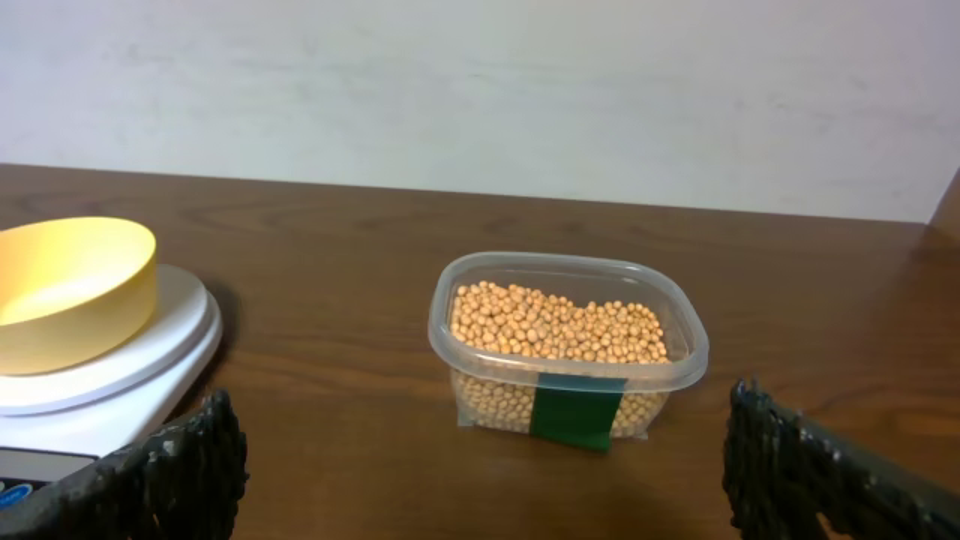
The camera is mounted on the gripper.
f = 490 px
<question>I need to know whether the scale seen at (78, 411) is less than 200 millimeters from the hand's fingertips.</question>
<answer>No.</answer>
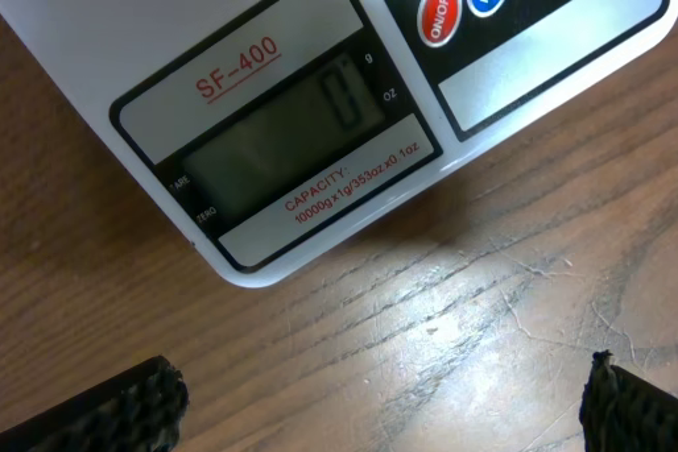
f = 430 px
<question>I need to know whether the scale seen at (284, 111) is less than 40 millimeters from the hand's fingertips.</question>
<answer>No.</answer>
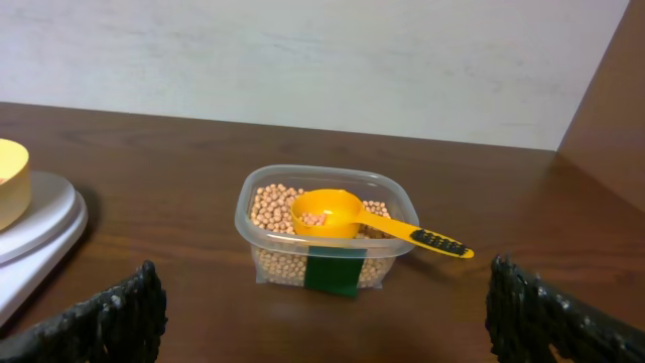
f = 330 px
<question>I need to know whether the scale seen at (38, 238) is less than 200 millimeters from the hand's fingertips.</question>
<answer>No.</answer>
